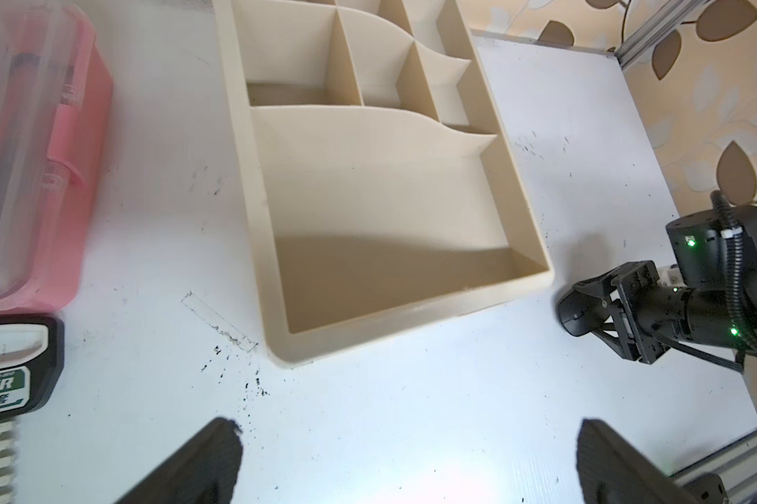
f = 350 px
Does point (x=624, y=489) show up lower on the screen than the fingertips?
Yes.
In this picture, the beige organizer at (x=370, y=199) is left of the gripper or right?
Measured against the claw, the beige organizer at (x=370, y=199) lies left.
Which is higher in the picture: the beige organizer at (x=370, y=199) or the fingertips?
In the picture, the beige organizer at (x=370, y=199) appears higher than the fingertips.
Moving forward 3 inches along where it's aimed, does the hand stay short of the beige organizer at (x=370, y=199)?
yes
